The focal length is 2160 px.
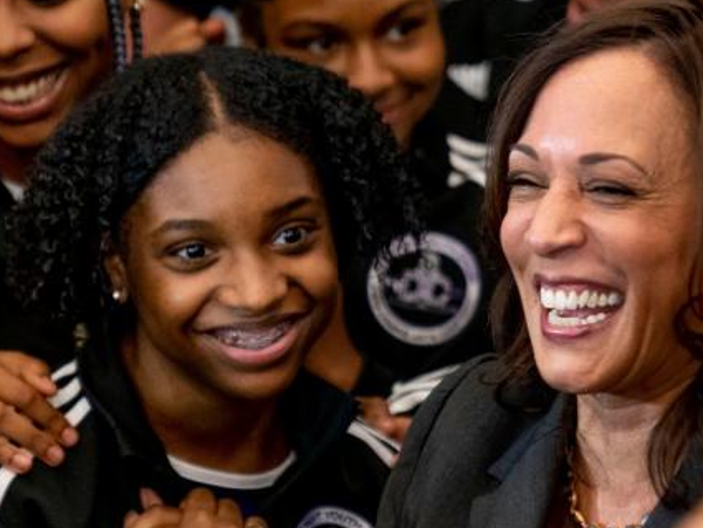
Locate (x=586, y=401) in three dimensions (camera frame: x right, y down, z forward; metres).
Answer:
(0.28, 0.16, 2.57)

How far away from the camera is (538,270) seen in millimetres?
2460

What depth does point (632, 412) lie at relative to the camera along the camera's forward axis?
2.52 meters

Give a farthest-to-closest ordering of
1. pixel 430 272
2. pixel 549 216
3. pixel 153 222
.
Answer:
pixel 430 272 > pixel 153 222 > pixel 549 216

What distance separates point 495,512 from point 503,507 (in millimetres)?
13

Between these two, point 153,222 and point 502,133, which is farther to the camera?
point 153,222

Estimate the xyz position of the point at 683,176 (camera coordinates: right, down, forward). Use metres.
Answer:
(0.37, -0.10, 2.40)

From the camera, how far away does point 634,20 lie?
2465 mm

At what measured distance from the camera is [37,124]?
3.71 metres

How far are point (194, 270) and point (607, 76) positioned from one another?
34.7 inches

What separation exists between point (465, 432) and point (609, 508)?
0.74 feet

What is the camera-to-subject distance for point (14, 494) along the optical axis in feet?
9.74

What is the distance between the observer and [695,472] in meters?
2.35

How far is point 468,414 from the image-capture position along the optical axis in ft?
8.83

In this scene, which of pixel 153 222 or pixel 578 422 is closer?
pixel 578 422

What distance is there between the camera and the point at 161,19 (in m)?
4.44

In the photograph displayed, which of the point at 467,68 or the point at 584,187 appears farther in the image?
the point at 467,68

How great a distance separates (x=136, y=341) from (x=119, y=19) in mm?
756

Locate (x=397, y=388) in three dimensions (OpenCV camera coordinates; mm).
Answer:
(78, 209, 3639)

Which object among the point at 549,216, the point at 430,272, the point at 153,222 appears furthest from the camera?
the point at 430,272

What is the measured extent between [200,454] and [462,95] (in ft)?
4.77

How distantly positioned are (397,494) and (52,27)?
1.33 metres

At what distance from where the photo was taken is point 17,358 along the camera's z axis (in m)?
3.17
